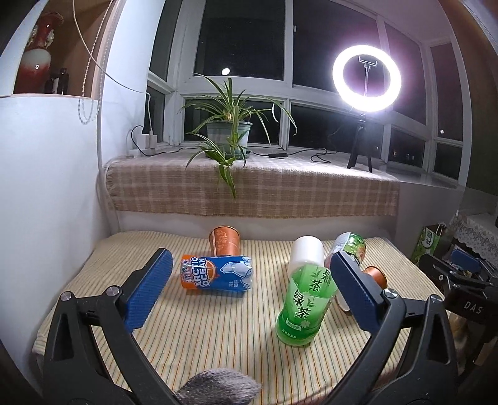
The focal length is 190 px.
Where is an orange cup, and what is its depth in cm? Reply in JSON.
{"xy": [223, 238], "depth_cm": 39.3}
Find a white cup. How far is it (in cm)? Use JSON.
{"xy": [307, 250], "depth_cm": 35.0}
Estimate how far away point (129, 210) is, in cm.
47.7
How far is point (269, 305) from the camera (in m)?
0.298
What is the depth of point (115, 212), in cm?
47.5
